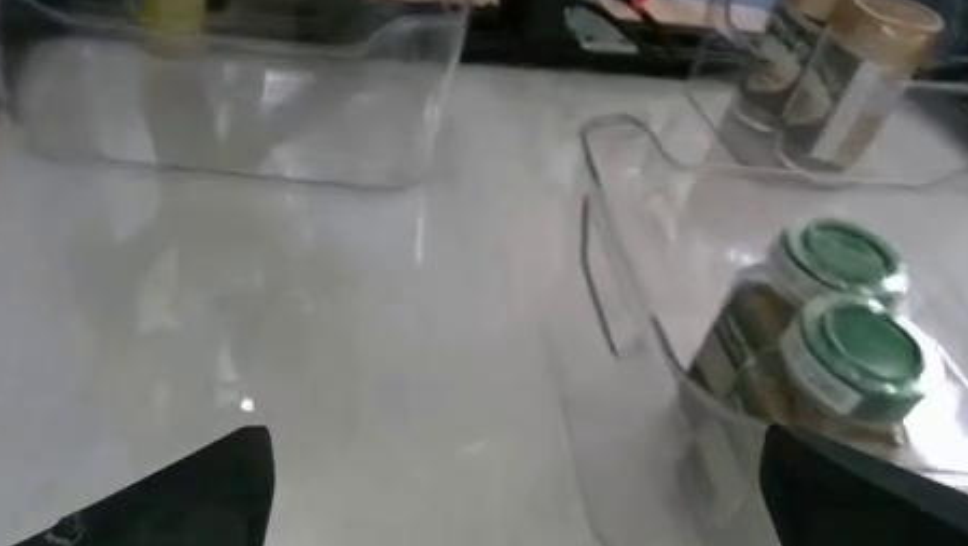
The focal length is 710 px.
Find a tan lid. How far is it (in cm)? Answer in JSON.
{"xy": [887, 26], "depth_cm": 42.8}
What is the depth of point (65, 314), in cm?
31.2
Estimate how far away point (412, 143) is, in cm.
39.9
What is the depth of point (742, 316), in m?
0.273
